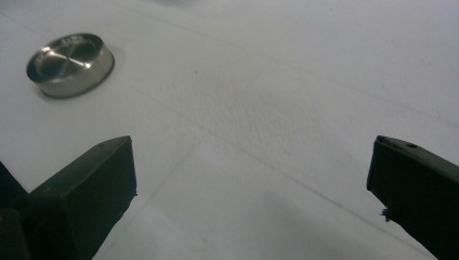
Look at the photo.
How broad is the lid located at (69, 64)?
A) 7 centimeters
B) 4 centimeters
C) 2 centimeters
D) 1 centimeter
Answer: A
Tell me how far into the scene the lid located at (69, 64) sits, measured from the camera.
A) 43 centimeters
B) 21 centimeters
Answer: B
